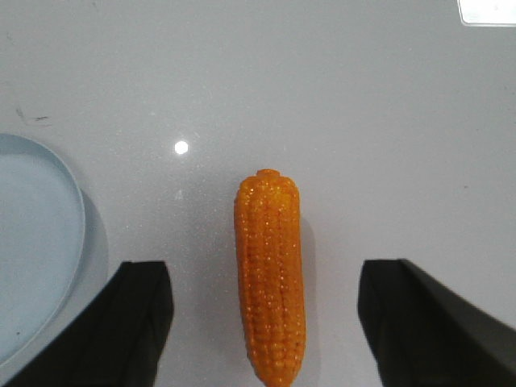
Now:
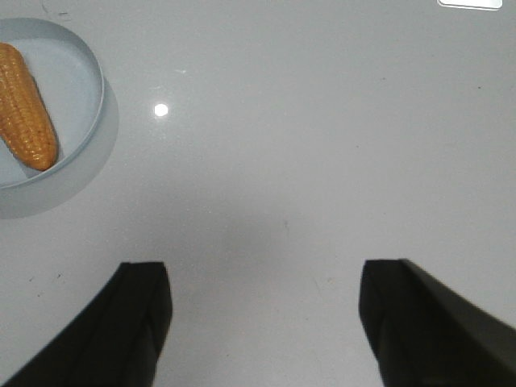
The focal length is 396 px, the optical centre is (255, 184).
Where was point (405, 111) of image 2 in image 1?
[498, 232]
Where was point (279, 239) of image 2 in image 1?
out of view
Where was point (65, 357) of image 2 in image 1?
on the gripper
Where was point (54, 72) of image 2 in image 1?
[28, 198]
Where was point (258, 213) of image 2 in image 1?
out of view
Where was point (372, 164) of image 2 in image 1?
hidden
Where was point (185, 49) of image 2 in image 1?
[195, 157]
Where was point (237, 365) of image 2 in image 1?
out of view
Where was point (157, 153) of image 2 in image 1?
hidden
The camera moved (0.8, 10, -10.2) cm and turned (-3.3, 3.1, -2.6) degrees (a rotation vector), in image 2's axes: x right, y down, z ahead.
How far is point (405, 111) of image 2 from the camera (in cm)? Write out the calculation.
Same point in image 1: (498, 232)
Lens distortion: small
Without the rotation = (498, 232) rotated by (3.3, -3.1, 2.6) degrees = (466, 218)
Disparity in y = 218 - 111 = 107 px
Pixels from centre = 218 - 184 = 34 px
Depth = (focal length * move down - pixels from centre * move ahead) / disparity = (396 * 10 - 34 * (-10.2)) / 107 = (3960 - (-346.8)) / 107 = 4306.8 / 107 = 40.3 cm
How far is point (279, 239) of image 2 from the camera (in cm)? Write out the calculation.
Same point in image 1: out of view, so can't triangulate
Depth by eye: about 35.8 cm
